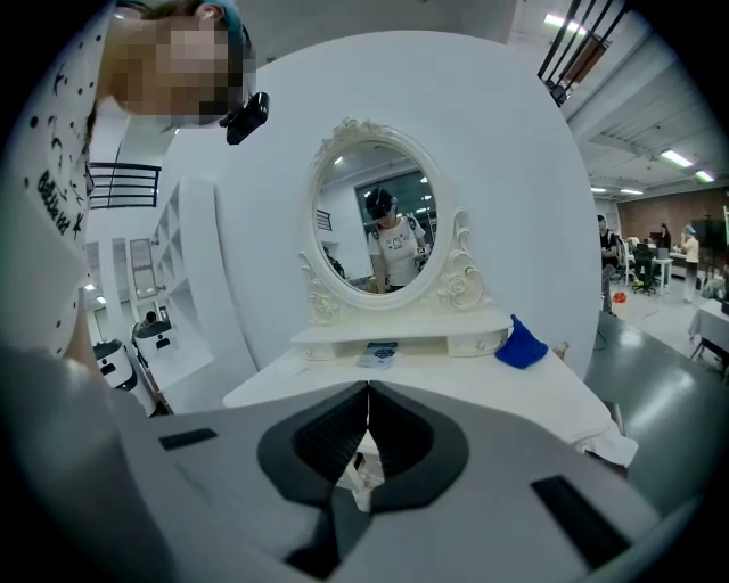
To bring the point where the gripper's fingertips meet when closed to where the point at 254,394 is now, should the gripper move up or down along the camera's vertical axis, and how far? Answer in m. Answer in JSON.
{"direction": "down", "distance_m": 0.266}

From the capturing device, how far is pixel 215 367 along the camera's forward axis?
0.778 m

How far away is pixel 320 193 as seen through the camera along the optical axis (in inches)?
24.06

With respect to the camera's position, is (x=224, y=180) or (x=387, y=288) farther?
(x=224, y=180)

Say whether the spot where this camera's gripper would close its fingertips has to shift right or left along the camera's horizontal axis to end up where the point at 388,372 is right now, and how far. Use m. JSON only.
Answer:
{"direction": "right", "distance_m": 0.070}

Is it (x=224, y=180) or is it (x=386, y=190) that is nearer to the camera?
(x=386, y=190)

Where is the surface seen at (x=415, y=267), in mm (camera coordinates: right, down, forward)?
(163, -94, 568)

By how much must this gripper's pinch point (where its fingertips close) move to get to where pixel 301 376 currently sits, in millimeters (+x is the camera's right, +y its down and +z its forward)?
(-213, 220, 418)

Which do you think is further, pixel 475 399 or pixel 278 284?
pixel 278 284

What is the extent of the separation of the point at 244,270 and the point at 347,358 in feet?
2.567

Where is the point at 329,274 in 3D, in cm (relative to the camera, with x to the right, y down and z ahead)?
(-14.3, -7.6, 64.9)

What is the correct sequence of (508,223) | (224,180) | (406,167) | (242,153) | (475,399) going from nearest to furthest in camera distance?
1. (475,399)
2. (508,223)
3. (406,167)
4. (242,153)
5. (224,180)

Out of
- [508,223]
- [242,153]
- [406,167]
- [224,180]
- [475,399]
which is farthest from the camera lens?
[224,180]

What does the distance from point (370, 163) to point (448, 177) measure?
0.891 feet

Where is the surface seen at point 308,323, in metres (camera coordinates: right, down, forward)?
(-0.273, 0.136, 0.770)

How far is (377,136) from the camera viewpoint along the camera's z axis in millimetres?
465

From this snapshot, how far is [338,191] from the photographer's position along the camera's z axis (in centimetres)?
59.2

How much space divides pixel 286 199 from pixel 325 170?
23.1 centimetres

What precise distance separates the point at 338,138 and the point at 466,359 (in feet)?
2.772

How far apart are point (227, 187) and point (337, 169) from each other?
2.702ft

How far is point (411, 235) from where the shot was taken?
1.802ft

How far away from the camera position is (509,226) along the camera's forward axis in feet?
1.414

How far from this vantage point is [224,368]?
83.1 centimetres

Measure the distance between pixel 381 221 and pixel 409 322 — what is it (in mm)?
361

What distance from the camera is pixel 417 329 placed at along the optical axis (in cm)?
49.3

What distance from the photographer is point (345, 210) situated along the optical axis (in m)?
0.603

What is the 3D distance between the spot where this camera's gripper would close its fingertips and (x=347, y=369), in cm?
45.9
